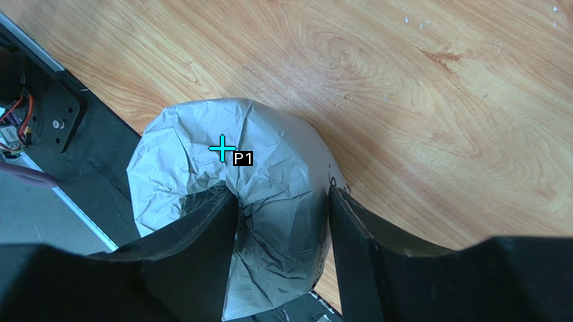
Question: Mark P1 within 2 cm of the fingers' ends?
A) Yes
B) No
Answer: B) No

